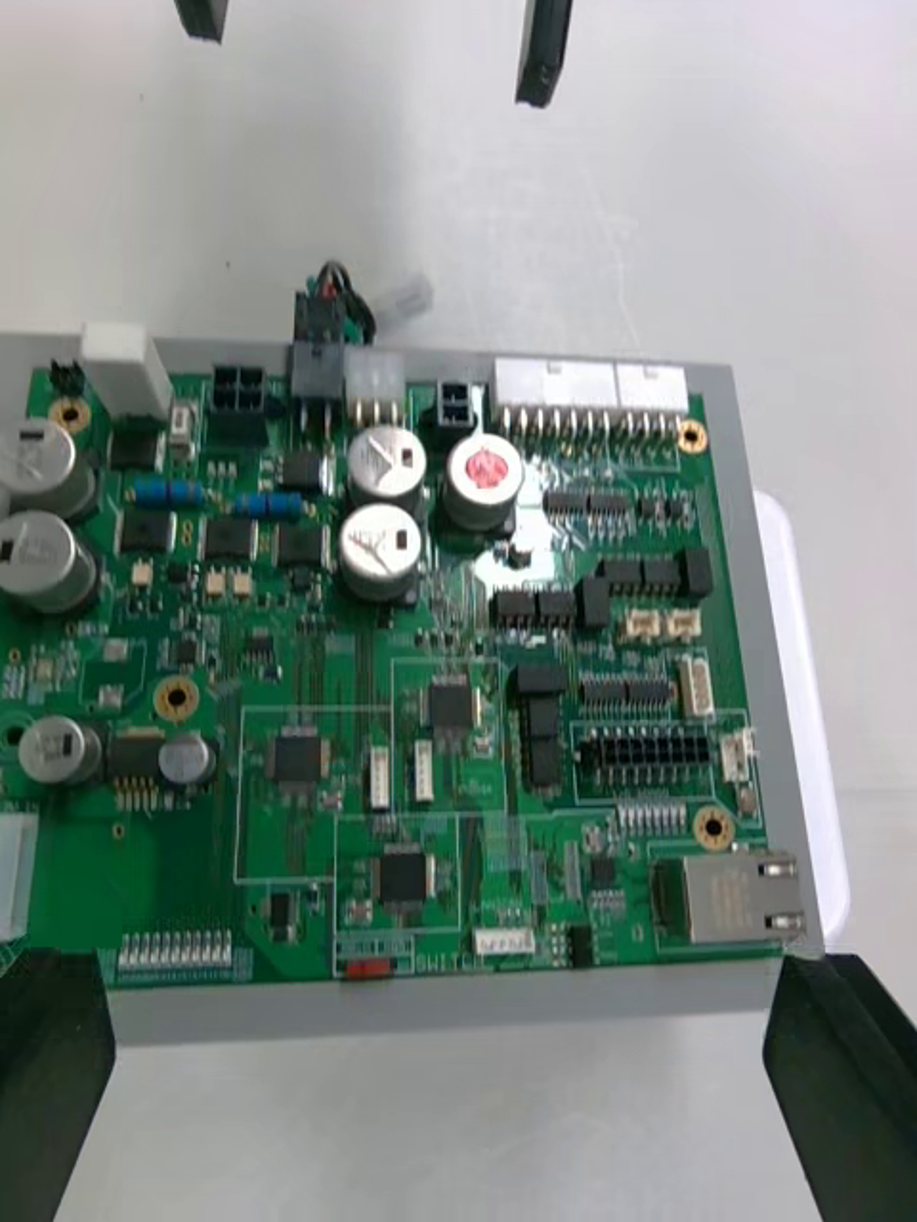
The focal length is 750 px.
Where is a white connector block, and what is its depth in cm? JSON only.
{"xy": [123, 367], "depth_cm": 15.9}
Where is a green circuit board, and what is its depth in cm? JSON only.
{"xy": [472, 760], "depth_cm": 16.5}
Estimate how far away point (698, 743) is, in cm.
16.4
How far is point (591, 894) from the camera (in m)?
0.160
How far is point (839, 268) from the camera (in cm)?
43.7
